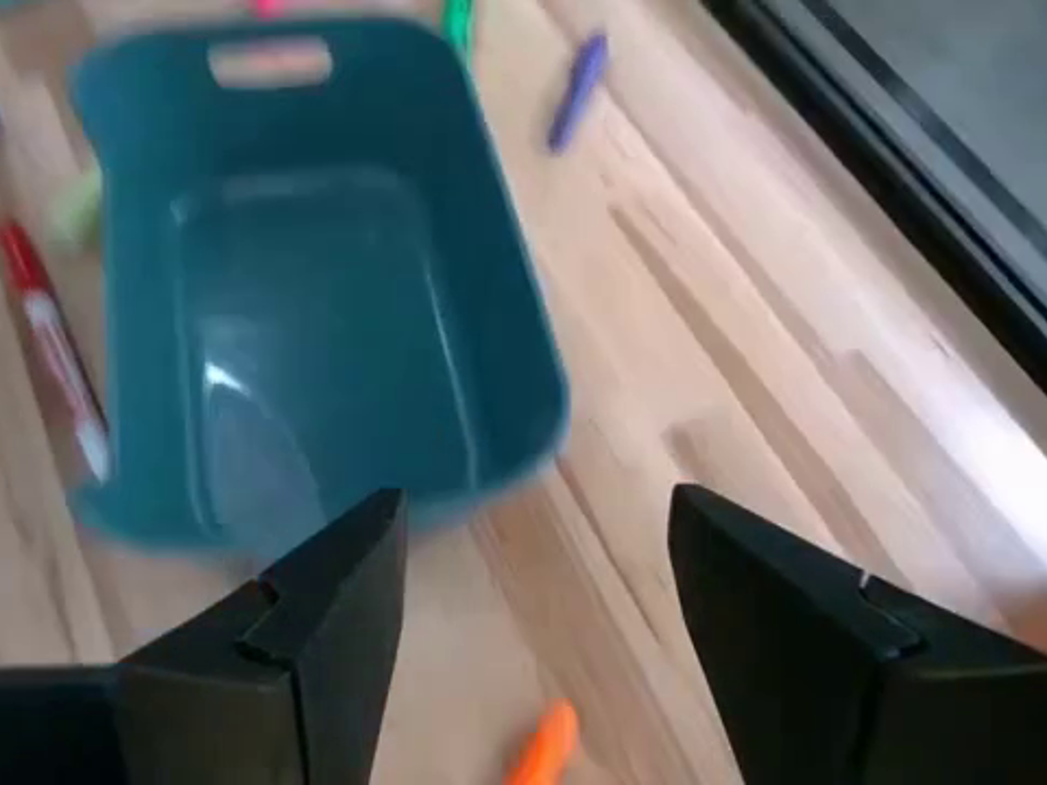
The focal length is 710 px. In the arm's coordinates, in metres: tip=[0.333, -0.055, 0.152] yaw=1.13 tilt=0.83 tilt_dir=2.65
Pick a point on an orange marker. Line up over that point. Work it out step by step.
Orange marker: pixel (546, 755)
Where the gripper would land: (483, 648)
Gap right in the picture ~ 0.021 m
Gap up in the picture ~ -0.035 m
Picture right, in the arm's axes = (cos(yaw), sin(yaw)) = (cos(1.13), sin(1.13)) = (0.427, 0.904)
Picture up, in the arm's axes = (-sin(yaw), cos(yaw)) = (-0.904, 0.427)
Move = gap right * picture right + gap up * picture up = 0.021 * (0.427, 0.904) + (-0.035) * (-0.904, 0.427) = (0.041, 0.004) m
Target = tip + move = (0.333, -0.055) + (0.041, 0.004) = (0.374, -0.051) m
Length of the move = sqrt(0.041**2 + 0.004**2) = 0.041 m
Lined up before the move (within 0.02 m)? 0.041 >= 0.02, so no
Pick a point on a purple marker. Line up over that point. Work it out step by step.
Purple marker: pixel (590, 62)
Where the gripper would land: (483, 648)
Gap right in the picture ~ 0.056 m
Gap up in the picture ~ 0.301 m
Picture right, in the arm's axes = (cos(yaw), sin(yaw)) = (cos(1.13), sin(1.13)) = (0.427, 0.904)
Picture up, in the arm's axes = (-sin(yaw), cos(yaw)) = (-0.904, 0.427)
Move = gap right * picture right + gap up * picture up = 0.056 * (0.427, 0.904) + 0.301 * (-0.904, 0.427) = (-0.248, 0.179) m
Target = tip + move = (0.333, -0.055) + (-0.248, 0.179) = (0.085, 0.124) m
Length of the move = sqrt((-0.248)**2 + 0.179**2) = 0.306 m
Lined up before the move (within 0.02 m)? 0.306 >= 0.02, so no
